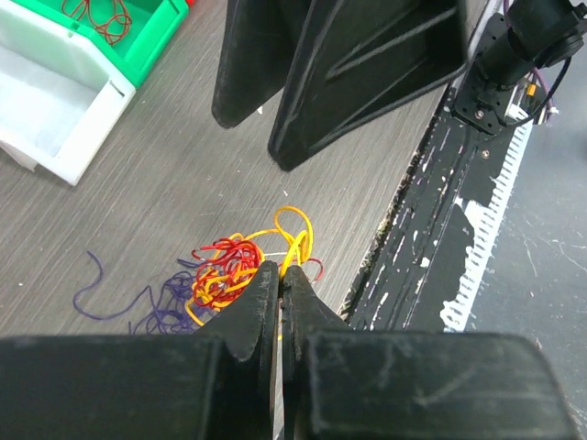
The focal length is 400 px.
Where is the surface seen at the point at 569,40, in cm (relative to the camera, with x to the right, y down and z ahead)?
(30.3, -19.7, 44.0)

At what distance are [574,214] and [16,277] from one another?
0.666m

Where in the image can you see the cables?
(230,270)

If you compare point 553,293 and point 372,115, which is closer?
point 372,115

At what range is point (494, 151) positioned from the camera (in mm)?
533

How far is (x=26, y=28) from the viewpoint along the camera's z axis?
1.203 feet

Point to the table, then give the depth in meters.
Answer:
[5, 237], 0.372 meters

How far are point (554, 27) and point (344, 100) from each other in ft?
1.393

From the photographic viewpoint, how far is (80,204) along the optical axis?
39.6cm

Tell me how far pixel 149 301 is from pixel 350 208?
0.243m

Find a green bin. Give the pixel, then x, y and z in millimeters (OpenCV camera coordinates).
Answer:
[152, 40], at (-150, -191, 418)

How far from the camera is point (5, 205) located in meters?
0.379

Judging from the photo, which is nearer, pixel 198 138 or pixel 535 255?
pixel 198 138

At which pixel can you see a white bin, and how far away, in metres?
[15,86], 0.409 metres

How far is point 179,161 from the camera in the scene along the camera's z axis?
0.432m

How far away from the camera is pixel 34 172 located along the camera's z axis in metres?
0.393

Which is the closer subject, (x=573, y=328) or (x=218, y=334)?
(x=218, y=334)

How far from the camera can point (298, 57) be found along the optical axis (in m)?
0.132

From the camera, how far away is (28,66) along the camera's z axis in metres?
0.417

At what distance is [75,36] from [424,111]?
1.344ft

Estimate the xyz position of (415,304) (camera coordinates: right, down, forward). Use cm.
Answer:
(13.8, 9.6, 45.0)
